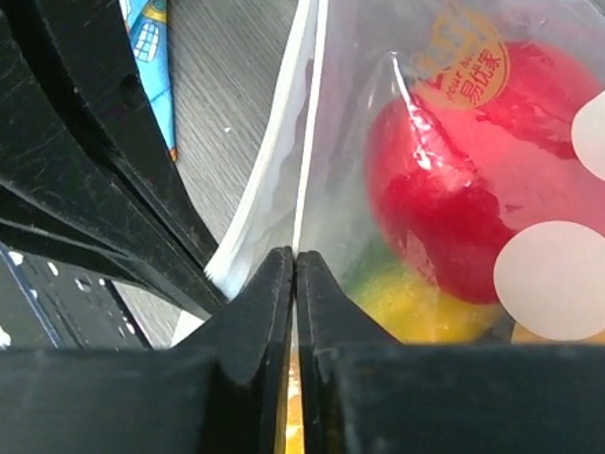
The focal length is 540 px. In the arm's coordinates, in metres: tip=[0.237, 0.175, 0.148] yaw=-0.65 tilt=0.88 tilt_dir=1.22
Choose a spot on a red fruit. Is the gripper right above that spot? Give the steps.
Red fruit: pixel (461, 178)
Going straight down, the gripper lands at: (388, 218)
Offset right in the picture ≈ 0.044 m
Offset up in the picture ≈ 0.022 m
Picture right, in the arm's axes = (cos(yaw), sin(yaw)) = (cos(-0.65), sin(-0.65)) = (0.796, -0.605)
Picture up, in the arm's axes = (-sin(yaw), cos(yaw)) = (0.605, 0.796)
Move = offset right × picture right + offset up × picture up = 0.044 × (0.796, -0.605) + 0.022 × (0.605, 0.796) = (0.048, -0.009) m
New position = tip + move = (0.237, 0.175) + (0.048, -0.009) = (0.285, 0.166) m
Length of the move = √(0.048² + (-0.009)²) = 0.049 m
Lined up (within 0.02 m)? 0.049 ≥ 0.02, so no
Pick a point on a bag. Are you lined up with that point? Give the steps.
Bag: pixel (499, 180)
Going straight down, the gripper lands at: (388, 218)
Offset right in the picture ≈ 0.054 m
Offset up in the picture ≈ 0.022 m
Picture right, in the arm's axes = (cos(yaw), sin(yaw)) = (cos(-0.65), sin(-0.65)) = (0.796, -0.605)
Picture up, in the arm's axes = (-sin(yaw), cos(yaw)) = (0.605, 0.796)
Move = offset right × picture right + offset up × picture up = 0.054 × (0.796, -0.605) + 0.022 × (0.605, 0.796) = (0.056, -0.015) m
New position = tip + move = (0.237, 0.175) + (0.056, -0.015) = (0.293, 0.160) m
Length of the move = √(0.056² + (-0.015)²) = 0.058 m
Lined up (within 0.02 m)? 0.058 ≥ 0.02, so no
